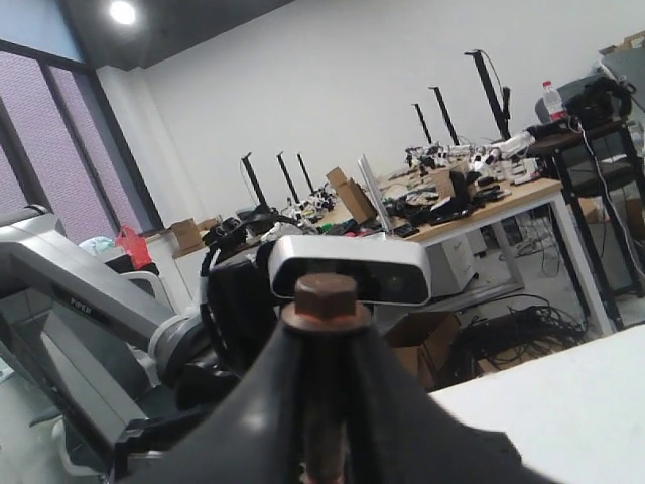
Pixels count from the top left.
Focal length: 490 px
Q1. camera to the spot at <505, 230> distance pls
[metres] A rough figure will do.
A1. About 3.3 m.

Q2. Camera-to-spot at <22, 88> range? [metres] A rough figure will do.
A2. About 3.8 m.

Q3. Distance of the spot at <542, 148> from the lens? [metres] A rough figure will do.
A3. About 1.9 m.

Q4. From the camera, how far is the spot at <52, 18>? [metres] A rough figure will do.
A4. About 4.5 m.

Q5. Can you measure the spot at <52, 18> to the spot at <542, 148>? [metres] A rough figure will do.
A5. About 4.5 m.

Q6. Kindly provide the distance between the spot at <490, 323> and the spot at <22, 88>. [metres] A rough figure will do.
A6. About 3.8 m.

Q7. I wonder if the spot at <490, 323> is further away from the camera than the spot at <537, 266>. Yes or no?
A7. No.

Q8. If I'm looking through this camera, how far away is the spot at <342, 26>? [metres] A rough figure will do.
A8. About 4.5 m.

